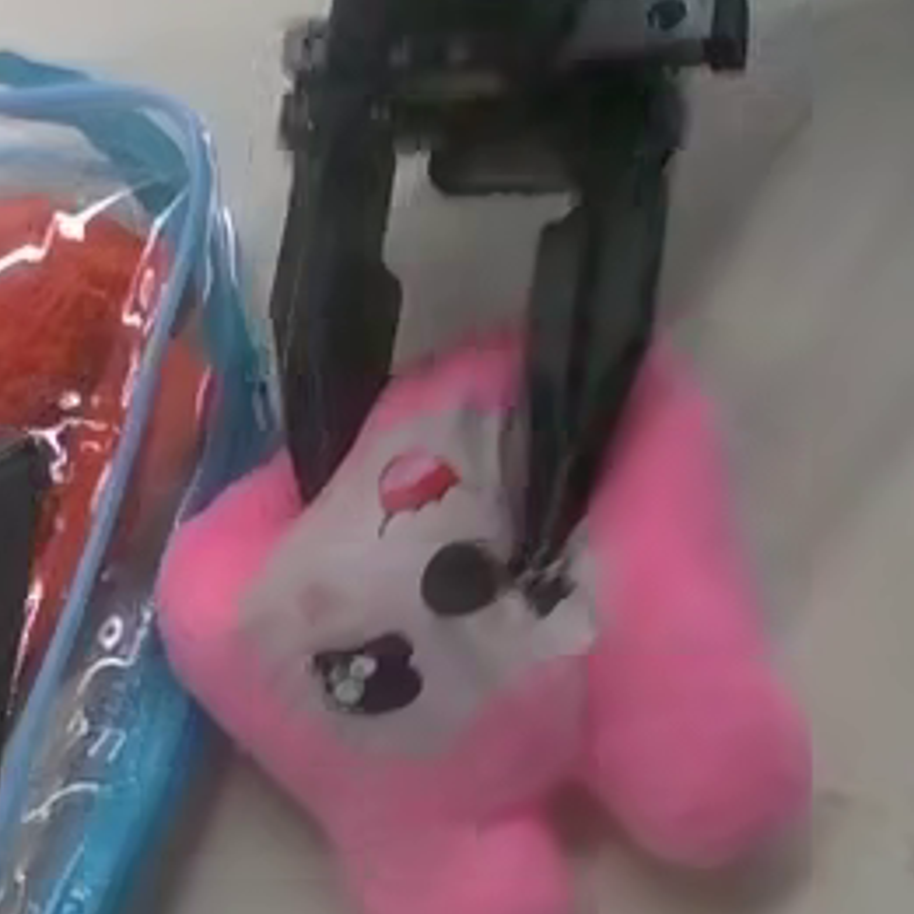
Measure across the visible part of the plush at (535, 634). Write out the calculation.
Actual size: about 8.4 cm
Opposite edges: (277, 779), (732, 524)
Apparent size = sqrt((732 - 277)^2 + (779 - 524)^2) = 522 px
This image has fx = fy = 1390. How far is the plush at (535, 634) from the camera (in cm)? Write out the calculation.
Distance = focal length * actual size / apparent size = 1390 * 8.4 / 522 = 22.4 cm
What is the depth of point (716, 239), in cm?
28.5
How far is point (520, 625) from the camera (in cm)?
21.5
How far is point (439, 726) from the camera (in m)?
0.21
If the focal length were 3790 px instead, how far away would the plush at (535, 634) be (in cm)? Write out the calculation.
Distance = focal length * actual size / apparent size = 3790 * 8.4 / 522 = 61.0 cm
